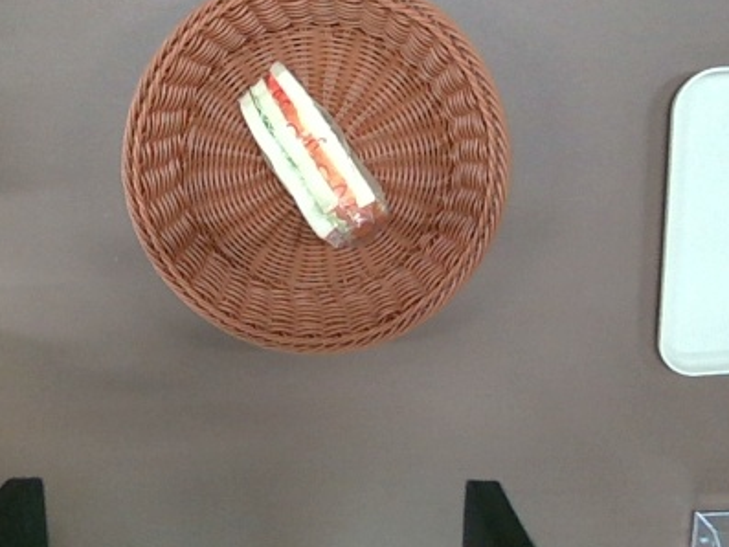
Camera-to-basket at (x=202, y=226) range?
A: 58.6 centimeters
B: 116.3 centimeters
Answer: A
Camera-to-point at (x=612, y=68) range?
A: 58.7 centimeters
B: 118.0 centimeters
C: 237.2 centimeters
D: 476.8 centimeters
Answer: A
Camera-to-point at (x=17, y=134) range?
A: 507.6 centimeters
B: 56.9 centimeters
C: 244.8 centimeters
D: 118.0 centimeters
Answer: B
Camera-to-point at (x=706, y=536) range?
A: 70.9 centimeters
B: 39.4 centimeters
C: 127.4 centimeters
Answer: A
